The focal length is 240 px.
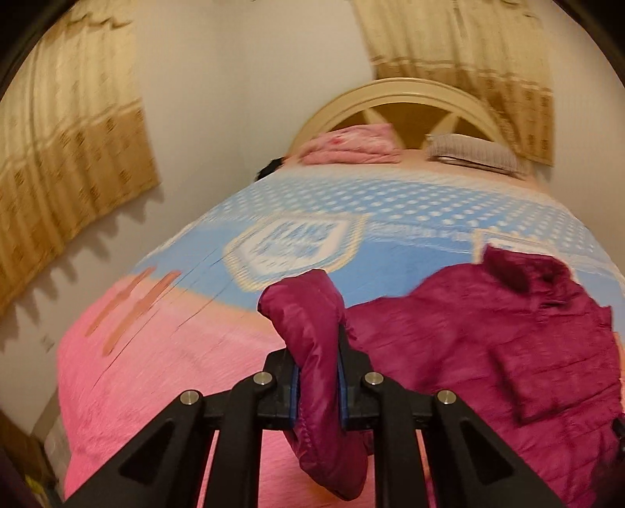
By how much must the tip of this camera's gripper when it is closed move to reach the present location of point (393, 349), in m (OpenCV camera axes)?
(0.093, 0.059, 0.131)

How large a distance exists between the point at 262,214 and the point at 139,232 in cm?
106.5

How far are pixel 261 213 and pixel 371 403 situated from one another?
2.413 feet

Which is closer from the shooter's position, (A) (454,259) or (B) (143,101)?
(A) (454,259)

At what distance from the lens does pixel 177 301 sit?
424mm

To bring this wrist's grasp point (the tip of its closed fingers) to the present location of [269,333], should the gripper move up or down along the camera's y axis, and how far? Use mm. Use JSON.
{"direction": "down", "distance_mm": 61}

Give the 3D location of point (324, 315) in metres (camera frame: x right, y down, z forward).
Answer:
(0.004, 0.019, 0.098)

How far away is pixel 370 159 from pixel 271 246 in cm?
89.5

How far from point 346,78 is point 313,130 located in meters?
0.494

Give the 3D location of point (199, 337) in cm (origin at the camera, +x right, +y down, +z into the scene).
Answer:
(-18.7, 10.9, 34.5)

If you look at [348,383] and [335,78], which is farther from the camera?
[335,78]

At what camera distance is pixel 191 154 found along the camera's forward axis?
1.455 meters

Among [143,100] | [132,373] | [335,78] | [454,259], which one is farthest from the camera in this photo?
[335,78]

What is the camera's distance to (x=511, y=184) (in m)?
0.842

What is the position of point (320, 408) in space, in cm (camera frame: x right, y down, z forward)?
(0.2, 4.7, 7.2)

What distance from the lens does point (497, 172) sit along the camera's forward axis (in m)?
1.007

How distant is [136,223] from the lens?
1.185 m

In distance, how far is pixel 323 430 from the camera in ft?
0.227

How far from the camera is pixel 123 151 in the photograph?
3.024 ft

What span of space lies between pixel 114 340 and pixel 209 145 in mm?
1731

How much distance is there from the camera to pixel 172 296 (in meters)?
0.438

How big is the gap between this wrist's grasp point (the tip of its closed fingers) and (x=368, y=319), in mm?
200

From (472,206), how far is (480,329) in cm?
54.9

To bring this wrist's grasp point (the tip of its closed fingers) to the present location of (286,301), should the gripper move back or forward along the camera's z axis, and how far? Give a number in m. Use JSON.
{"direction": "back", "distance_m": 0.037}

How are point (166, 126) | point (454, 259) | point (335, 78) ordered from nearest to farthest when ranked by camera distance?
point (454, 259)
point (166, 126)
point (335, 78)

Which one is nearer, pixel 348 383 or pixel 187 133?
pixel 348 383

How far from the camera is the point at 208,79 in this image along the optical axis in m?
1.338
